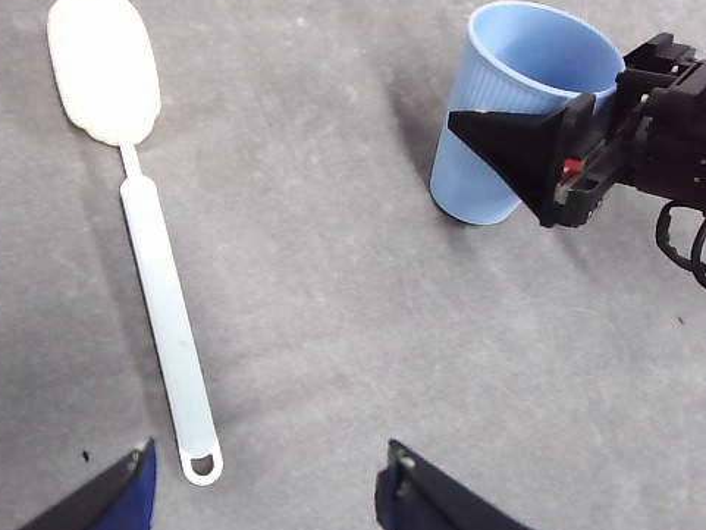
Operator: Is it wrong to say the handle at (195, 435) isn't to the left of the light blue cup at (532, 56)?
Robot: yes
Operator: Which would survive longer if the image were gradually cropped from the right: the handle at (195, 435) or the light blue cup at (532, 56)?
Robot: the handle
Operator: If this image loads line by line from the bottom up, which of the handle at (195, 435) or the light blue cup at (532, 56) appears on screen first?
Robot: the handle
